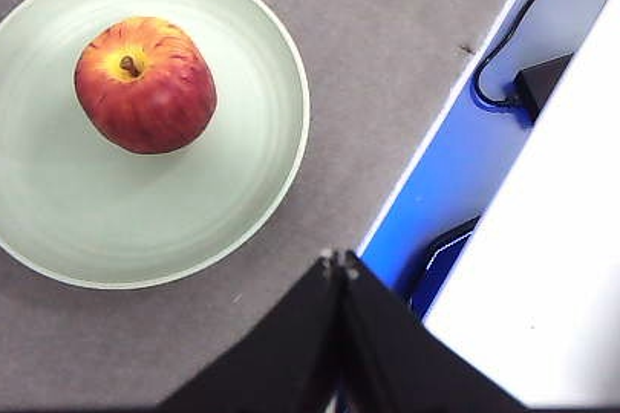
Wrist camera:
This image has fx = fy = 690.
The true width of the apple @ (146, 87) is 7 cm.
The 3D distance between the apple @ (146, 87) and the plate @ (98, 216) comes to 10 cm.
